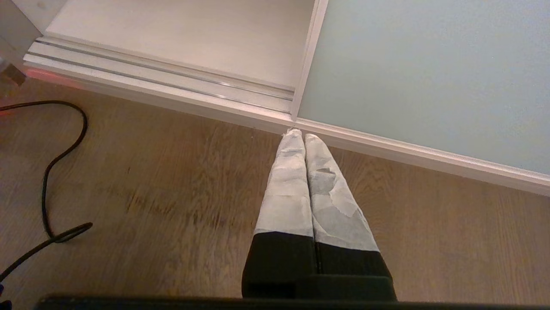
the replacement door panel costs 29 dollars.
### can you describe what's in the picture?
a gripper with white-wrapped fingers points at the edge of a sliding door with a pale frosted panel, next to an open white space, with a black cable on the brown floor to the left.

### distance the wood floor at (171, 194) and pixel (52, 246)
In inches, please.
11.6 inches

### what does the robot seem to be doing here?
maybe opening or closing a sliding door

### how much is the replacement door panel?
it costs 29 dollars.

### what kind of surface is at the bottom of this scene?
it's a brown wood-look floor.

